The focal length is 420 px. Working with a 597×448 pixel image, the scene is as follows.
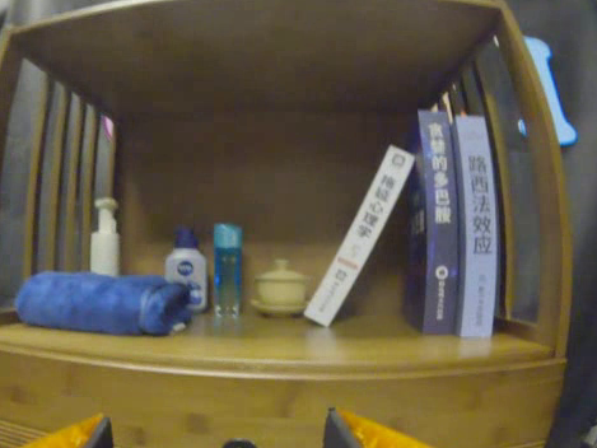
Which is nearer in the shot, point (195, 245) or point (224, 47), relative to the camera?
point (224, 47)

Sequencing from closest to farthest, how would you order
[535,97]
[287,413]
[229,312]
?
1. [287,413]
2. [535,97]
3. [229,312]

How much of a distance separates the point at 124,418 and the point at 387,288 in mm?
456

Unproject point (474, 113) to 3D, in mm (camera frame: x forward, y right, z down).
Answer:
(472, 222, -158)

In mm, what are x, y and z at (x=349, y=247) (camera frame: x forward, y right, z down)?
(480, 60, 30)

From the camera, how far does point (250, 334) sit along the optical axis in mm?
411

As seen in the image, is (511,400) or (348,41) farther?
(348,41)

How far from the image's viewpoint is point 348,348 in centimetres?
34.0

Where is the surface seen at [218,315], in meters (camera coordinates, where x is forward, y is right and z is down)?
(0.552, -0.108, 0.143)

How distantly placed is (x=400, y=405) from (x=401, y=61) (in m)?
0.447

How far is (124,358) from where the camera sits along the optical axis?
0.935 feet

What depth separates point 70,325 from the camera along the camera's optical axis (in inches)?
13.71

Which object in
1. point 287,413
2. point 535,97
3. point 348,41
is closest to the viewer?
point 287,413

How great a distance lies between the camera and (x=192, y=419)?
10.46 inches

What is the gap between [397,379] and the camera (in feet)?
0.894

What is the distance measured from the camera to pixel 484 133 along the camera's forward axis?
402 millimetres

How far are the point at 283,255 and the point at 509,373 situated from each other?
1.415ft

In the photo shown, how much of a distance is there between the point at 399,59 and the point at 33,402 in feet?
1.904

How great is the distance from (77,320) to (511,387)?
392 millimetres

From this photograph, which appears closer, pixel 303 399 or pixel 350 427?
pixel 350 427

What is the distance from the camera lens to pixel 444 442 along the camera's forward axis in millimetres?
266

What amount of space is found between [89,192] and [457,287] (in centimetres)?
51.6

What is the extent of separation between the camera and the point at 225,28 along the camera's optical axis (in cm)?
41.3
